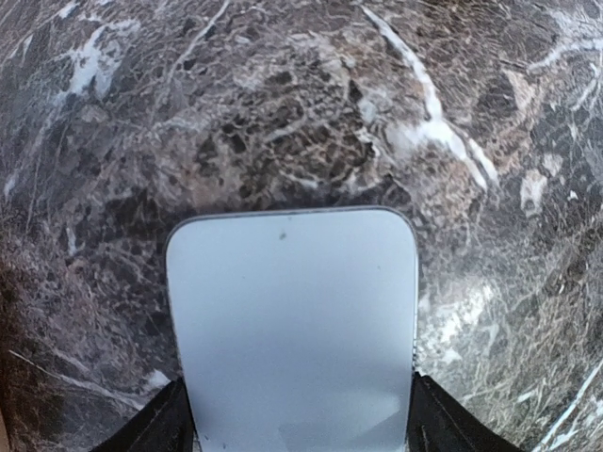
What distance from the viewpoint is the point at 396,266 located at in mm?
85

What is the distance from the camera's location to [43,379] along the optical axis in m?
0.097

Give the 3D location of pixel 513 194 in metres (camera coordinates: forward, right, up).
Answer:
(0.090, 0.073, 0.011)

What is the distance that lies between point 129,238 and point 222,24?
74 mm

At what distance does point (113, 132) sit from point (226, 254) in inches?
2.18

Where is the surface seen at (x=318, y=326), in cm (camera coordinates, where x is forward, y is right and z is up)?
(8.5, 0.7, -2.7)

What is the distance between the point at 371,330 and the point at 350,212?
0.033 meters

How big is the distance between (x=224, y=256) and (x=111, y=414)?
0.085m

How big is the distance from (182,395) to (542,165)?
142 mm

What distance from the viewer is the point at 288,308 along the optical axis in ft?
0.277

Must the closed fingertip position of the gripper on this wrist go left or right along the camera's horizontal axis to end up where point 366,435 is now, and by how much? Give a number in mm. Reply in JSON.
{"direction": "right", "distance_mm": 20}

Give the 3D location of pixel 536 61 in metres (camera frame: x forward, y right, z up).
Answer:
(0.086, 0.091, 0.062)

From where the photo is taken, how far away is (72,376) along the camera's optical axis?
0.096 meters

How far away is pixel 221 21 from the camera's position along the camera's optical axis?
0.087 metres

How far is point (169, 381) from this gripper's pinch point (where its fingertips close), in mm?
45

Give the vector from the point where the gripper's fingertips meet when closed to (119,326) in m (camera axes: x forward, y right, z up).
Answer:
(0.002, -0.061, 0.021)

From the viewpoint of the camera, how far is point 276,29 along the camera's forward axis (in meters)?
0.087

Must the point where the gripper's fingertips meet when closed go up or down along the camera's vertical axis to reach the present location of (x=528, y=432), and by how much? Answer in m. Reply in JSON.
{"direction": "down", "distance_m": 0.038}

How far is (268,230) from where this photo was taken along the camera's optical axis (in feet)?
0.276

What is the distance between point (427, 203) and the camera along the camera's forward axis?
9.1cm

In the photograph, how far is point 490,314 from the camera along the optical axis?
0.093 meters

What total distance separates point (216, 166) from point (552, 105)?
122mm
